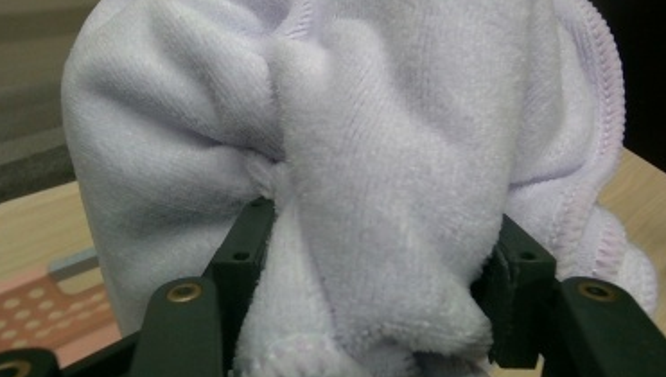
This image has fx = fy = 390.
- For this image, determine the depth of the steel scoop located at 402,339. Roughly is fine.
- I'd need a view that shows the steel scoop, and this one doesn't.
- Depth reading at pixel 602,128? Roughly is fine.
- 111 mm from the camera.
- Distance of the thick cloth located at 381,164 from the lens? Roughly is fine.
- Depth: 73 mm.
